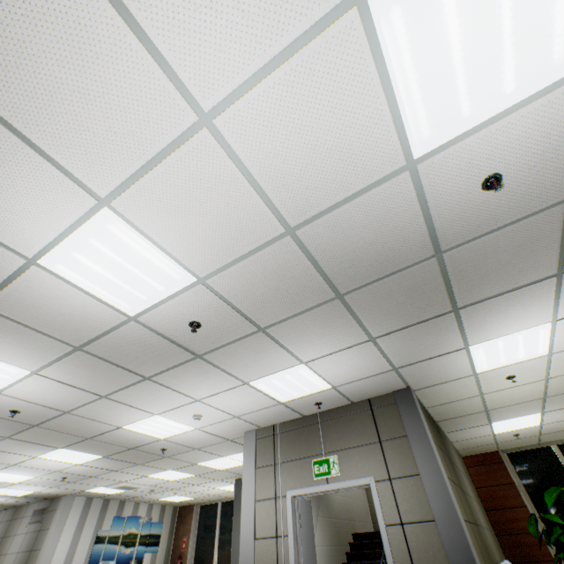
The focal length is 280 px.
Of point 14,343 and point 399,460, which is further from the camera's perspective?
point 399,460

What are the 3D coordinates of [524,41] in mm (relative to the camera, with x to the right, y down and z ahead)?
(1317, -1303, 1530)

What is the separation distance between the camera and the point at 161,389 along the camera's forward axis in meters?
4.29

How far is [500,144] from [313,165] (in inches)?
50.4

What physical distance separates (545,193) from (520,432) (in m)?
7.53

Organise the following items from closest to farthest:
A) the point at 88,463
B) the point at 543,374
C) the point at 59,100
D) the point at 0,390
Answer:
the point at 59,100 < the point at 0,390 < the point at 543,374 < the point at 88,463

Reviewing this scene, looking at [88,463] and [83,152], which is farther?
[88,463]

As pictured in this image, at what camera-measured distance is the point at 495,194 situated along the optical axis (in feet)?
7.18

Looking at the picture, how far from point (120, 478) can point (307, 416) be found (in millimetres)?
6936

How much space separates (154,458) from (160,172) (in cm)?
760

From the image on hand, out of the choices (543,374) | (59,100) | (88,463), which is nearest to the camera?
(59,100)

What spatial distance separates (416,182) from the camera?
6.89 ft

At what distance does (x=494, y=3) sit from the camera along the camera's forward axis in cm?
141

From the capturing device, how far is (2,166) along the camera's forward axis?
1859 millimetres

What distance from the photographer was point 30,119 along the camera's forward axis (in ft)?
5.49

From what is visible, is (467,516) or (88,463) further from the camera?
(88,463)

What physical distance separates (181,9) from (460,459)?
34.1ft

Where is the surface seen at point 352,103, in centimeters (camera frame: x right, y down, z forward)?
(42, -107, 170)

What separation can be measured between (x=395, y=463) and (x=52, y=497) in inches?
483

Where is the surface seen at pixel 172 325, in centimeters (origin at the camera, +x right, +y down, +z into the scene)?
(-124, 49, 318)

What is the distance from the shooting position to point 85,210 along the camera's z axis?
2.11 metres

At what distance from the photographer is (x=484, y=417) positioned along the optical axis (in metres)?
6.00

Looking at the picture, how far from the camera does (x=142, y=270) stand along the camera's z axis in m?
2.57
